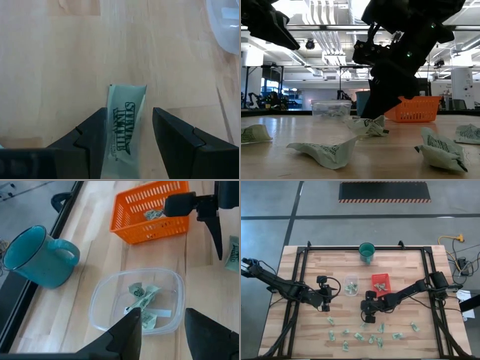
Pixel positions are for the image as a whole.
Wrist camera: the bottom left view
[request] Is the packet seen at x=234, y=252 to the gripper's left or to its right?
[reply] That's right.
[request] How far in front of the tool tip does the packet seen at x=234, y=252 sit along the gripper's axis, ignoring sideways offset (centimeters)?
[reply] Approx. 19.0 cm.
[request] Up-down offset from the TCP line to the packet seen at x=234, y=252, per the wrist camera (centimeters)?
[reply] The packet seen at x=234, y=252 is 0.4 cm up.
